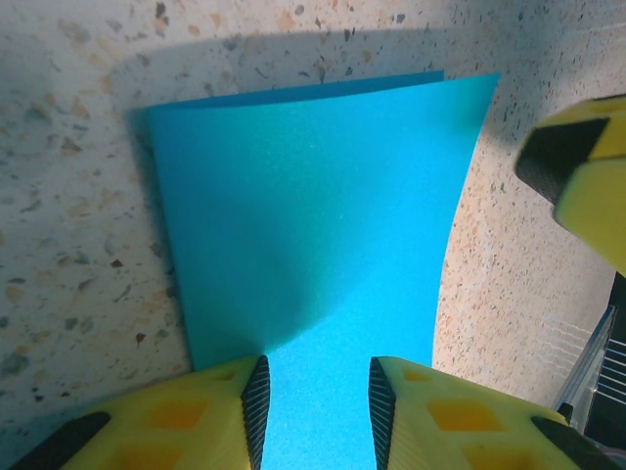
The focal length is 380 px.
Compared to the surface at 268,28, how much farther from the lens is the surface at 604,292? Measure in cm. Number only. 39.3
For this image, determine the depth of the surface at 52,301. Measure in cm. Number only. 6.0
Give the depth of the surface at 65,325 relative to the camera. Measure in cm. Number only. 6.2
